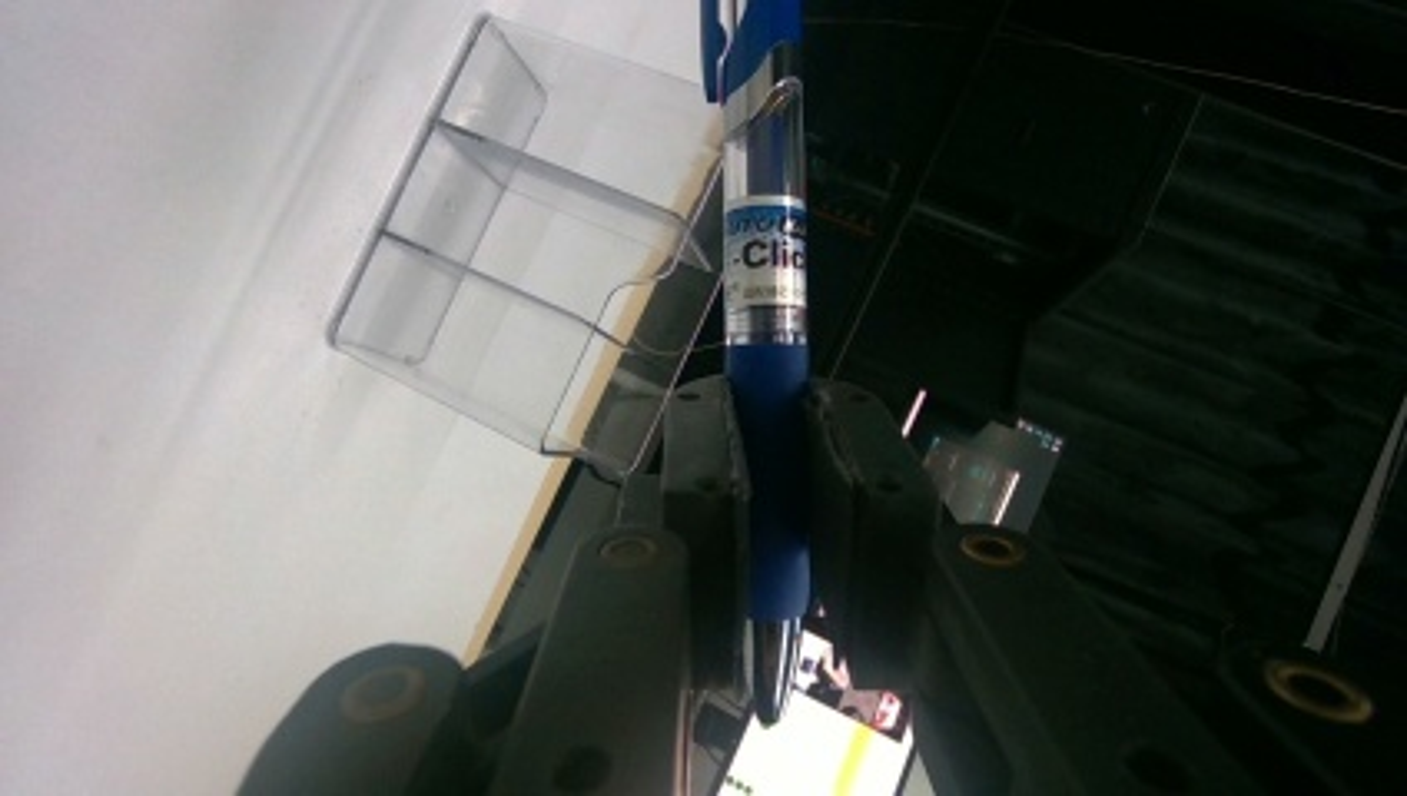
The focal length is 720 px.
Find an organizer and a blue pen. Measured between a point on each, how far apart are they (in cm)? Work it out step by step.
Organizer: pixel (535, 283), depth: about 22.7 cm
Blue pen: pixel (754, 41), depth: about 9.9 cm
Offset in the image plane: about 6.1 cm
Depth offset = 22.7 - 9.9 = 12.8 cm
Total distance = sqrt(offset in the image plane^2 + depth offset^2) = sqrt(6.1^2 + 12.8^2) = 14.2 cm
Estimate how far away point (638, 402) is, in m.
0.28
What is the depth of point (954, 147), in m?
1.72
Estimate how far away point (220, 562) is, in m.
0.24
